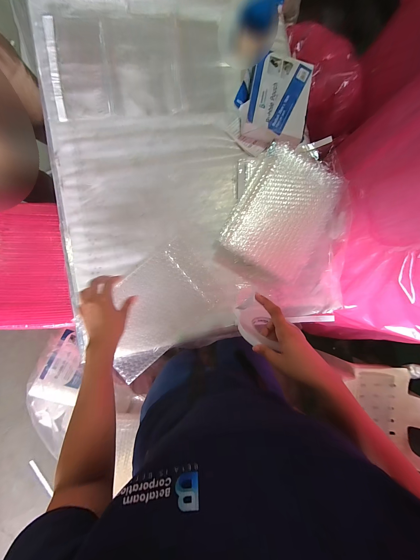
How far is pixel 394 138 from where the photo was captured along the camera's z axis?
427 millimetres

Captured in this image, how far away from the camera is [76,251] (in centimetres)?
51.0

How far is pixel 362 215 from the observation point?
0.486 m

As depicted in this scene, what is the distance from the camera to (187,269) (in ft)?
1.760

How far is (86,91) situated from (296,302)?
72.2cm

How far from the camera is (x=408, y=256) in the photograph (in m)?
0.419

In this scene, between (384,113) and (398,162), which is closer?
(398,162)

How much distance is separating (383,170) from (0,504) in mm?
1988

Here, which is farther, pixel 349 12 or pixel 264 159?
pixel 349 12

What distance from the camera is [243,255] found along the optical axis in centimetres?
50.7

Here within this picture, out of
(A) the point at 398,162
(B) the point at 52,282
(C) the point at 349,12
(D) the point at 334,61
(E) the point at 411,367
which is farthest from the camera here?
(C) the point at 349,12

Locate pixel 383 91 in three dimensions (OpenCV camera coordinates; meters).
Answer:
(0.655, -0.710, 0.843)

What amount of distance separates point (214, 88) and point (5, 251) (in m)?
0.716

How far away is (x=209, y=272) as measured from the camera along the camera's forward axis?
1.758 ft

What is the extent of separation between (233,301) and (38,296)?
53.6 cm

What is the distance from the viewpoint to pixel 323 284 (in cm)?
56.2

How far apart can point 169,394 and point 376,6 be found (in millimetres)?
2289

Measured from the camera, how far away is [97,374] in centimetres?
37.2

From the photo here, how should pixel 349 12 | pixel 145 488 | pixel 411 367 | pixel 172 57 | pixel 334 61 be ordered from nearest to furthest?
pixel 145 488 → pixel 172 57 → pixel 334 61 → pixel 411 367 → pixel 349 12

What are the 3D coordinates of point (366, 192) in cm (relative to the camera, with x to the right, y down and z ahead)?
(33.5, -18.8, 47.8)

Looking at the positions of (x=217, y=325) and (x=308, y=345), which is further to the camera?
(x=217, y=325)

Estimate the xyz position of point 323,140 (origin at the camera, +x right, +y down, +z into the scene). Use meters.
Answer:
(0.302, -0.370, 0.594)

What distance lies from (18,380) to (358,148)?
1.663m
